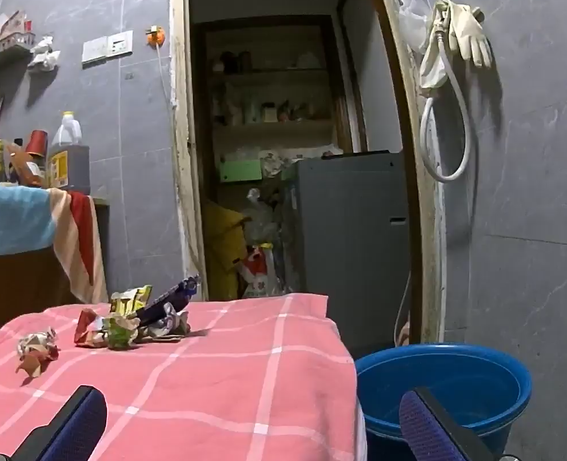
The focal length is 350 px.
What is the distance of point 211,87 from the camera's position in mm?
2182

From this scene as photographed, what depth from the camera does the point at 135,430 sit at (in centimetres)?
20.3

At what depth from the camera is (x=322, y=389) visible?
269 millimetres

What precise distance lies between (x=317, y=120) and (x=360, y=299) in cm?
132.3

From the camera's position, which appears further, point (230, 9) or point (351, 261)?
point (230, 9)

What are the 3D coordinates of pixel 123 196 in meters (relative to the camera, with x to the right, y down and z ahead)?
(-0.444, -0.107, 0.916)

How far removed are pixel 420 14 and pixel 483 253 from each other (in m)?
0.757

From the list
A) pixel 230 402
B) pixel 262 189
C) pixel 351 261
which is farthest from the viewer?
pixel 262 189

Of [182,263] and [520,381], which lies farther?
[182,263]

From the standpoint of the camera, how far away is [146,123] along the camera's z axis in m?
0.920

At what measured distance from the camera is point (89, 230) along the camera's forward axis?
74.2cm

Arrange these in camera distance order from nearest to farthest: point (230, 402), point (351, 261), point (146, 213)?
1. point (230, 402)
2. point (146, 213)
3. point (351, 261)

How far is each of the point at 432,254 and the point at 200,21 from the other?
87.31 inches

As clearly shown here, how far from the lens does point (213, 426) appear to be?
0.712 ft

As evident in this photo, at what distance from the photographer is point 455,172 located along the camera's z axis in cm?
96.1

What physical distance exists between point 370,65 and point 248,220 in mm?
1118

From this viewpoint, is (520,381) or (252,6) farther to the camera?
(252,6)

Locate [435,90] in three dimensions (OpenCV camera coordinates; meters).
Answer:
(0.423, -0.400, 0.861)

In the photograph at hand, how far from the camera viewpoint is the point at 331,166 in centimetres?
132.5

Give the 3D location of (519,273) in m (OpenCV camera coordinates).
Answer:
(0.597, 0.081, 0.734)

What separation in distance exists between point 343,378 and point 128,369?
0.666ft

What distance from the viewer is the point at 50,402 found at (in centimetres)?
22.6

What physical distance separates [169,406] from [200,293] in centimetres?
73.5
